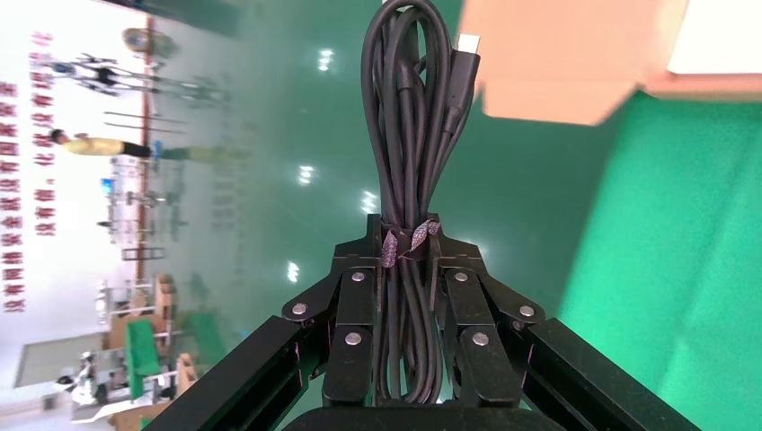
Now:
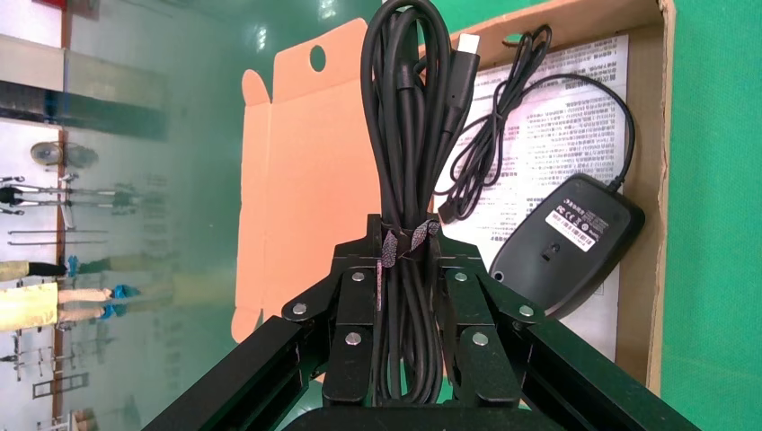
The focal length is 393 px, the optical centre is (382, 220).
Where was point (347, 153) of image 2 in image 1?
out of view
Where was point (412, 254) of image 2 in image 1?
moved
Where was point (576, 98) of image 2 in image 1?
out of view
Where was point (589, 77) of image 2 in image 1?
out of view
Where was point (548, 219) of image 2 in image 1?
out of view
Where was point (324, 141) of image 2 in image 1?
out of view
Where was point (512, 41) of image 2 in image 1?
out of view
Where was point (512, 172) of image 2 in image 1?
out of view
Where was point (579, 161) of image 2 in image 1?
out of view
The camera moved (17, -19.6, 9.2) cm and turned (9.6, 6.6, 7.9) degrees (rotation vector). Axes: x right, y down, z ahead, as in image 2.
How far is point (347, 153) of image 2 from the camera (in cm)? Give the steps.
Match in image 1: out of view, so can't triangulate
Estimated depth ≈ 34.8 cm
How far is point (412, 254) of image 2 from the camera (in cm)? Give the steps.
Match in image 1: it moved, so can't triangulate
Estimated depth ≈ 15.0 cm
